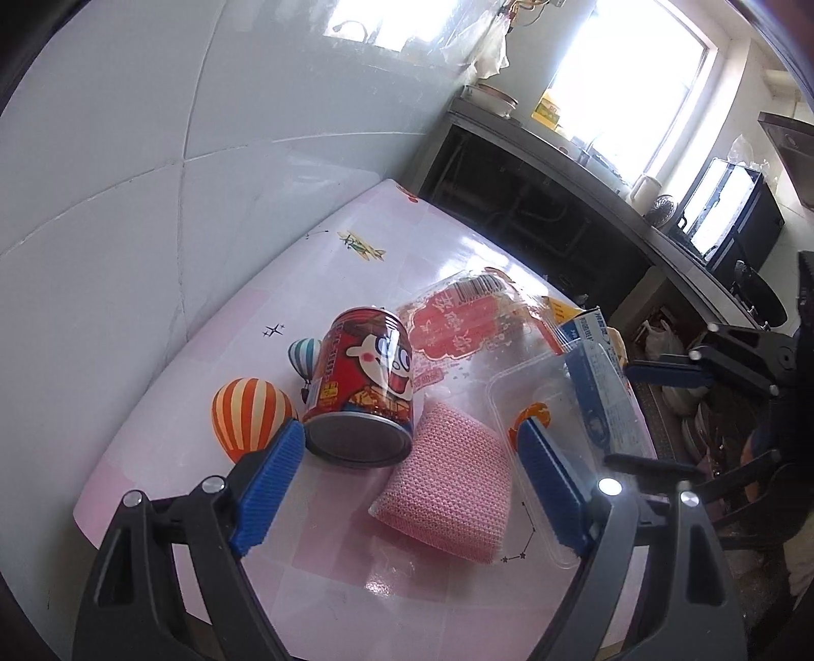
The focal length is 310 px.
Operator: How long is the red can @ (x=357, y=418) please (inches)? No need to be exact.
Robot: 4 inches.
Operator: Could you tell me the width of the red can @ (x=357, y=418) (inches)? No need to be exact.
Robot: 2 inches.
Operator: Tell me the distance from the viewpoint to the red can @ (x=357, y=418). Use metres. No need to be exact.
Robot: 0.15 metres.
